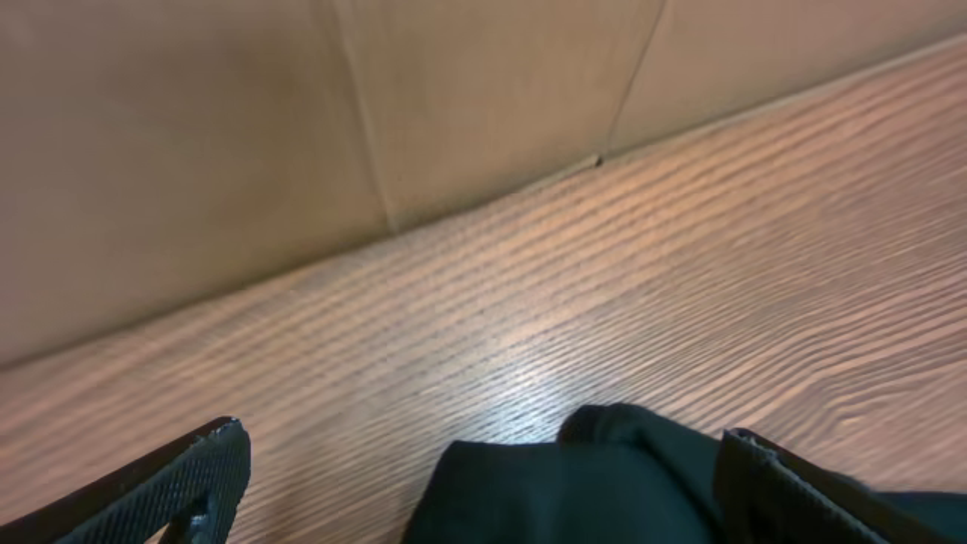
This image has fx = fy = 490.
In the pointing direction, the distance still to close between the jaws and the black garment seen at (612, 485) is 6 centimetres.
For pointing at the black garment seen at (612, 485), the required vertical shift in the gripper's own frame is down.
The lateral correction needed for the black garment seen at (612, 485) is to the right.
